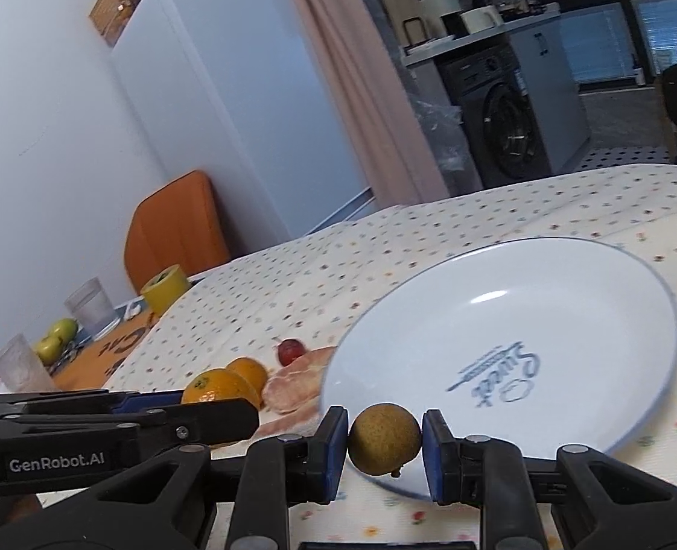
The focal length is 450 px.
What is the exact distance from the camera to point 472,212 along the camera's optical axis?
0.485 metres

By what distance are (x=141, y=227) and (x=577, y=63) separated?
254.8 cm

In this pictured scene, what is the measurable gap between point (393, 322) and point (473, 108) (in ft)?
5.133

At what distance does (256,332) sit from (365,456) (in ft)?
1.157

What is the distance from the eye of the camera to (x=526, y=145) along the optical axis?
1874mm

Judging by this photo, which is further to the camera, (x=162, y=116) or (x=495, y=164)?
(x=495, y=164)

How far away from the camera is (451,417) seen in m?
0.240

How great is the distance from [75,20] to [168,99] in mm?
601

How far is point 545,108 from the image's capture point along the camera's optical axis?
79.05 inches

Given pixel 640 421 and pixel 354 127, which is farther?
pixel 354 127

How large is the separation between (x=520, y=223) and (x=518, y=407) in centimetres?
24.1

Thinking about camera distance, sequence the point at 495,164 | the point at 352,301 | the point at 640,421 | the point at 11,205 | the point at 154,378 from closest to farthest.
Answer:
1. the point at 640,421
2. the point at 352,301
3. the point at 154,378
4. the point at 11,205
5. the point at 495,164

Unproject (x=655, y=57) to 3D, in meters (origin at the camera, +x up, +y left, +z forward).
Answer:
(1.304, -1.745, 1.874)

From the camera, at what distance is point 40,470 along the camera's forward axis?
11.1 cm

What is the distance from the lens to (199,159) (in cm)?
127.0

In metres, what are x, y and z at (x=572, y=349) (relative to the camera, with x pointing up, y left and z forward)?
(-0.042, -0.135, 0.233)

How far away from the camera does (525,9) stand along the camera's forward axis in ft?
6.922

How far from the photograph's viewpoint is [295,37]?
46.12 inches

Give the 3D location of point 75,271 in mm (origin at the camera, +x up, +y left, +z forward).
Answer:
(27, 878, 1313)

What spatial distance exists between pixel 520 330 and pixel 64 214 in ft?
4.805

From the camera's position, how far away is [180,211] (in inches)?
52.85

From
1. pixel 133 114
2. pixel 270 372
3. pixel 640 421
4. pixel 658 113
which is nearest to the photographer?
pixel 640 421

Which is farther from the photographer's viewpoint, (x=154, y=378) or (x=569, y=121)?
(x=569, y=121)
